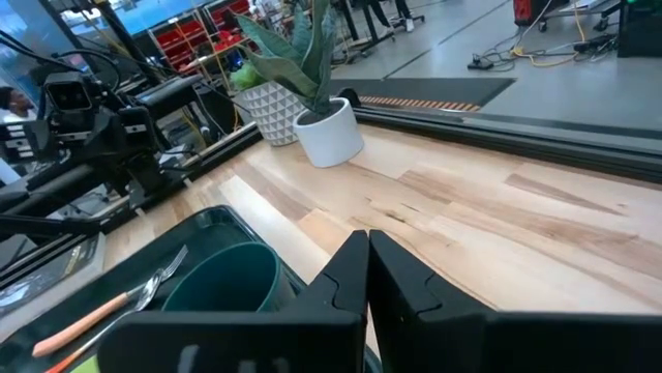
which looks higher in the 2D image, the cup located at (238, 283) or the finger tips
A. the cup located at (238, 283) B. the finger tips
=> B
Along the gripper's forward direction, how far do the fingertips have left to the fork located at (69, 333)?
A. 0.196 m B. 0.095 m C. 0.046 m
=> A
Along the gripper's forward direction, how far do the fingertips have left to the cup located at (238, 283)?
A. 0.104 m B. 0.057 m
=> A
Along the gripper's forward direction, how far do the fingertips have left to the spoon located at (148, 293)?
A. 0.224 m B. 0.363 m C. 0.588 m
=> A
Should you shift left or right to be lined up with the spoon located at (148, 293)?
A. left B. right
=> A
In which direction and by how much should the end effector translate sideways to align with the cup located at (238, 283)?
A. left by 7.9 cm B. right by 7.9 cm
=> A
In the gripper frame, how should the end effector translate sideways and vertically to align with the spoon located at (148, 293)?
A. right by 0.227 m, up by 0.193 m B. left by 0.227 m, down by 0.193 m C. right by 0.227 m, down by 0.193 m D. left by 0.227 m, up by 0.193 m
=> B
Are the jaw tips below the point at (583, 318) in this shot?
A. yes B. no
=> B
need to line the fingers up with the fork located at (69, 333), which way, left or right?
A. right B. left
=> B
